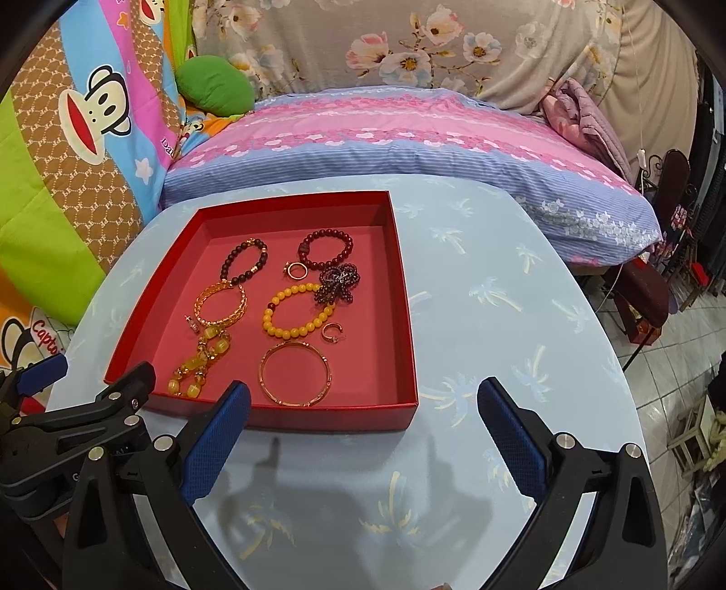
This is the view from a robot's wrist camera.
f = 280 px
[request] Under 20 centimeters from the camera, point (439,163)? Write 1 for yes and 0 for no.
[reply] 0
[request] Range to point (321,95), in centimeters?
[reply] 88.5 centimeters.
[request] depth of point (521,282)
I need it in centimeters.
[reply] 26.6 centimeters.
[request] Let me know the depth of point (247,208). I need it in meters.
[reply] 0.306 meters.
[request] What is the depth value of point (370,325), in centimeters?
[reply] 23.7 centimeters.
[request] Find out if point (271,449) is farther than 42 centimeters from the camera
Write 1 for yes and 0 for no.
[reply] 0
